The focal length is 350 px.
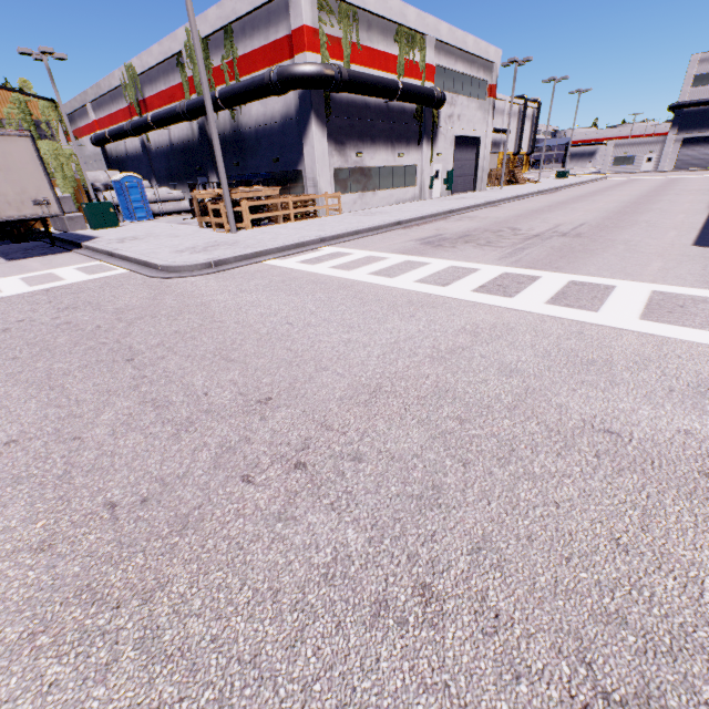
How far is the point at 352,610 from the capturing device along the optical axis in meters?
2.07

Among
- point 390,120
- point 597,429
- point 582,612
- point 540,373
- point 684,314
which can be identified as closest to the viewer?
point 582,612

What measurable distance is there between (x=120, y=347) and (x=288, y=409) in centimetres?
358

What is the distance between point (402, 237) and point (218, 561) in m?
13.0

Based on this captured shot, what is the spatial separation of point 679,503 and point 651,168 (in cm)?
7993

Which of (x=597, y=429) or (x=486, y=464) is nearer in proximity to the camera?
(x=486, y=464)

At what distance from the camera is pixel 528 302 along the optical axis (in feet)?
21.4

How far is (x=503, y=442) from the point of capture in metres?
3.27

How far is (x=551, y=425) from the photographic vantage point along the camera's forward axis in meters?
3.44

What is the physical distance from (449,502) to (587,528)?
0.93m

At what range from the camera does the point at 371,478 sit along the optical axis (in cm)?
297

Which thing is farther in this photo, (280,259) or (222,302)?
(280,259)

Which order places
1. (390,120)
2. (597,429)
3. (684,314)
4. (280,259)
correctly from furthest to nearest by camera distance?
(390,120)
(280,259)
(684,314)
(597,429)

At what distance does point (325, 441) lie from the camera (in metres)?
3.41

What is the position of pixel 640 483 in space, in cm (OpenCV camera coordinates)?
(225, 101, 278)

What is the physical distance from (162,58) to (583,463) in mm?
34842

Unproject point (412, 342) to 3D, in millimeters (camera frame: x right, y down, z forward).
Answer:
(864, -173, 5266)

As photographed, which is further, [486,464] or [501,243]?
[501,243]

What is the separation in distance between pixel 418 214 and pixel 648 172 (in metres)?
63.3

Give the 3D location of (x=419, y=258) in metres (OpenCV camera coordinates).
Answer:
(1.88, -2.77, 10.27)

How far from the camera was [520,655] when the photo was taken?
6.06ft

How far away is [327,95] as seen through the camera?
18.8 meters

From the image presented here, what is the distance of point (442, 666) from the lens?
1.82 meters
